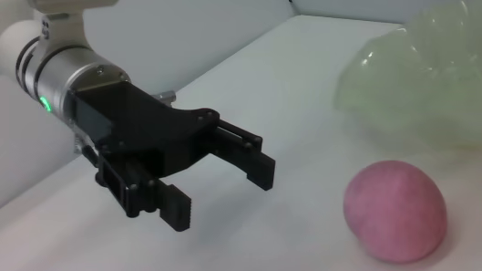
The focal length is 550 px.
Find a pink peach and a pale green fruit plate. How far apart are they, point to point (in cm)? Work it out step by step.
Pink peach: at (395, 209), depth ~ 35.7 cm
Pale green fruit plate: at (444, 83), depth ~ 53.9 cm
Difference in the image plane ~ 12.2 cm
Depth difference = 53.9 - 35.7 = 18.2 cm
Distance = sqrt(difference in the image plane**2 + depth difference**2) = sqrt(12.2**2 + 18.2**2) = 21.9 cm
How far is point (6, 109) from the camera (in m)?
0.823
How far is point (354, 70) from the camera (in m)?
0.548
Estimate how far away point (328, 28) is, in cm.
84.8
